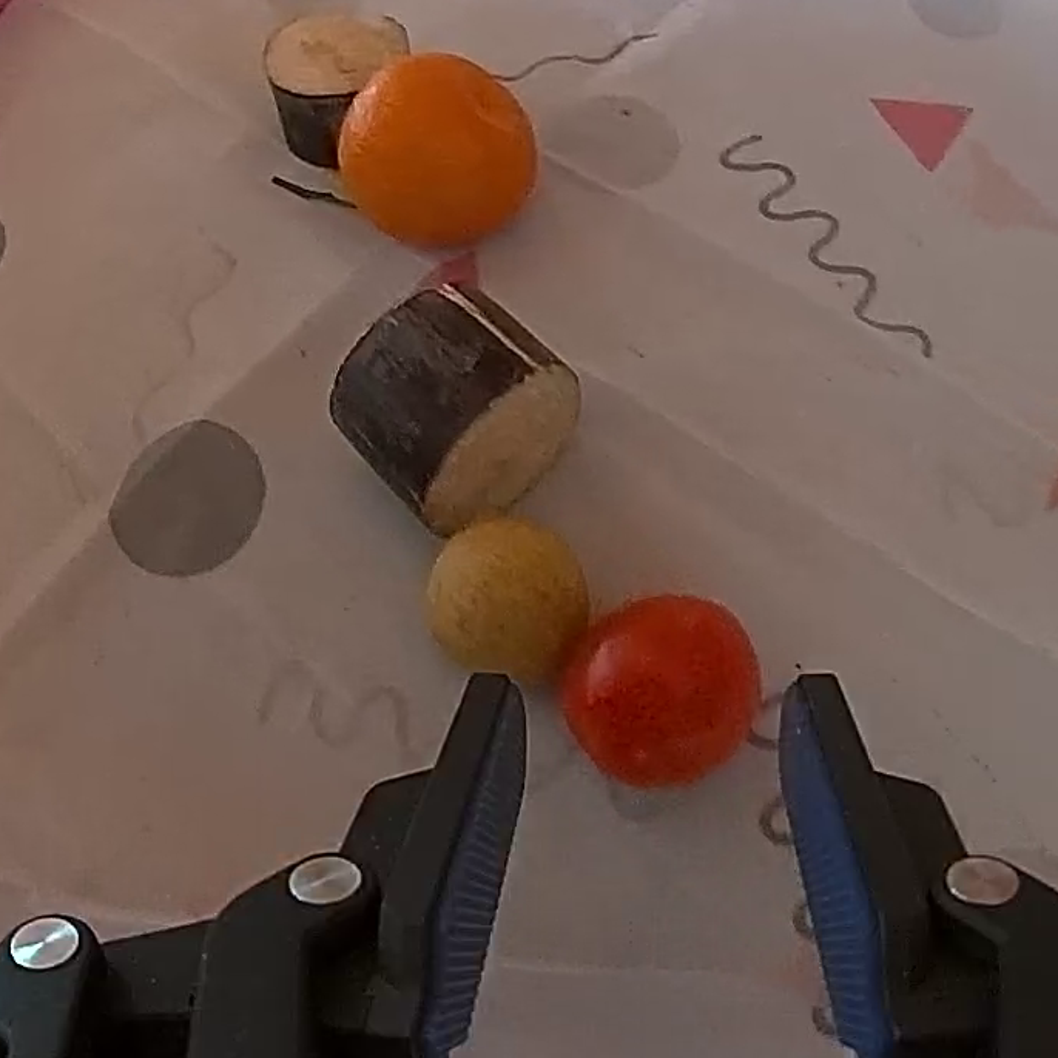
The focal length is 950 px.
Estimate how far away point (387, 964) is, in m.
0.069
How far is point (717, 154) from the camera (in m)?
0.209
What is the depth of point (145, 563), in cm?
15.4
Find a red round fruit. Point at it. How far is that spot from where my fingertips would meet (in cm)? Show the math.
Where the fingertips would meet: at (657, 708), depth ≈ 12.9 cm
Red round fruit: at (657, 690), depth ≈ 13.2 cm
Forward = object depth - fingertip depth = 13.2 - 12.9 = 0.3 cm
Right of the fingertips ≈ 0.0 cm
Down from the fingertips ≈ -0.2 cm
Total distance = √(forward² + right² + down²) = √(0.3² + 0.0² + (-0.2)²) = 0.4 cm
